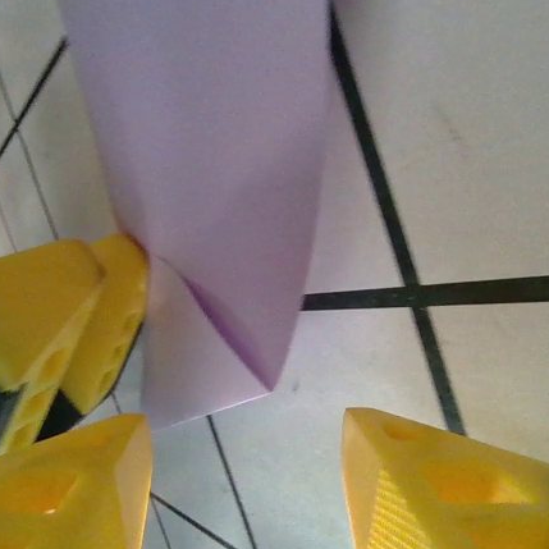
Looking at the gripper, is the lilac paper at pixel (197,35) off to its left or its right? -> Should be left.
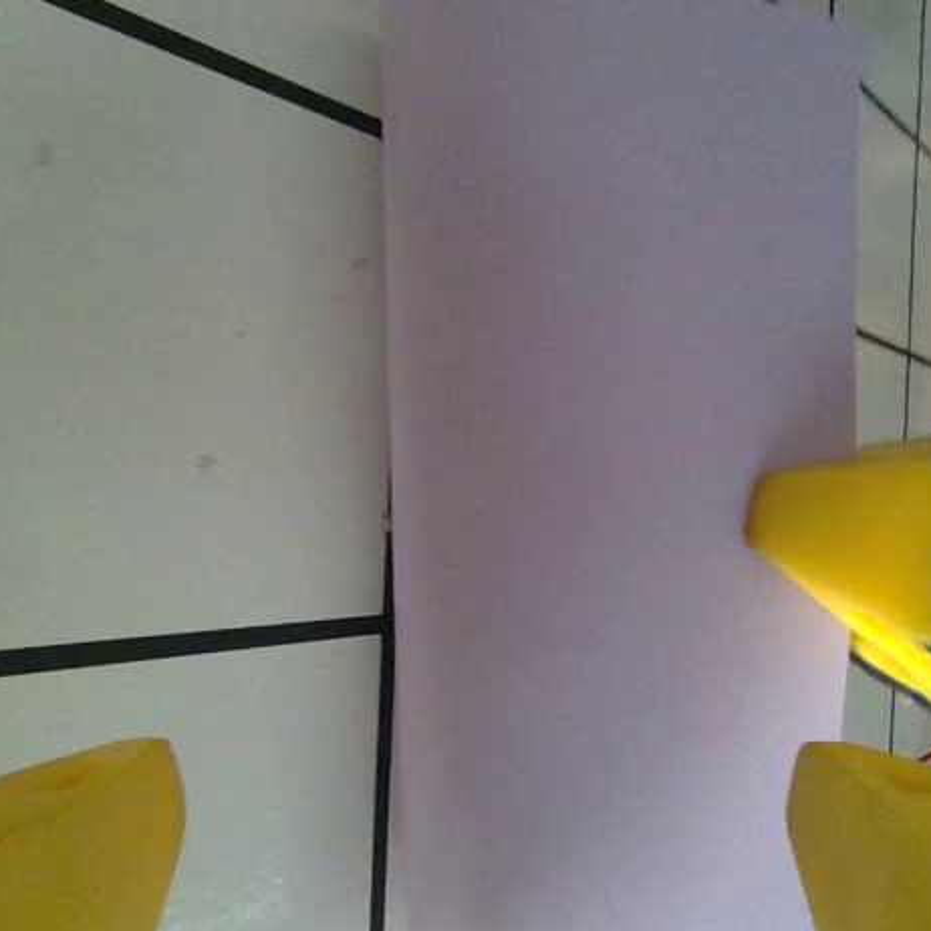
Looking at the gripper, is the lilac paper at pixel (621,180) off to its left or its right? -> Should be right.
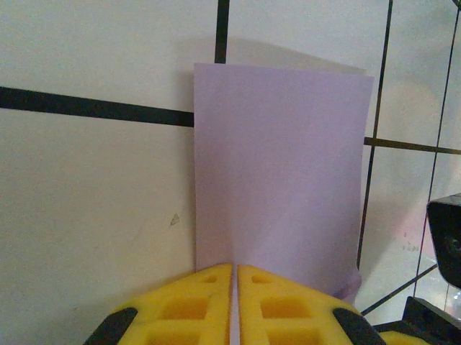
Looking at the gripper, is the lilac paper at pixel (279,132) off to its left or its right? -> Should be right.
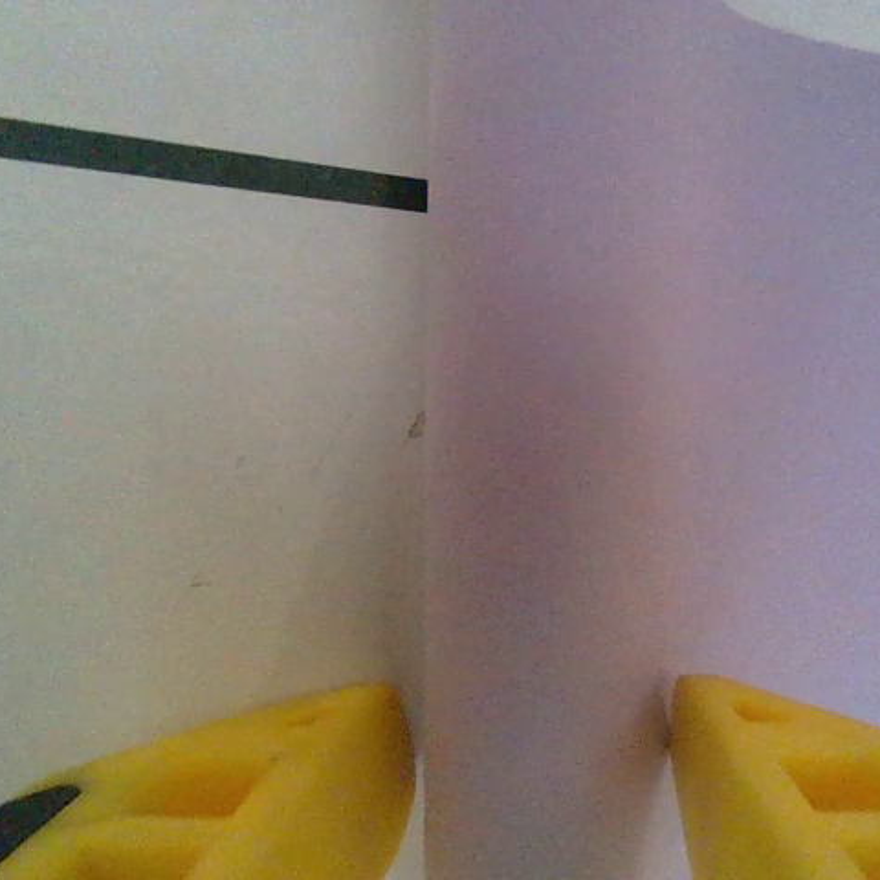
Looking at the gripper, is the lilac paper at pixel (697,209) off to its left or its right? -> Should be right.
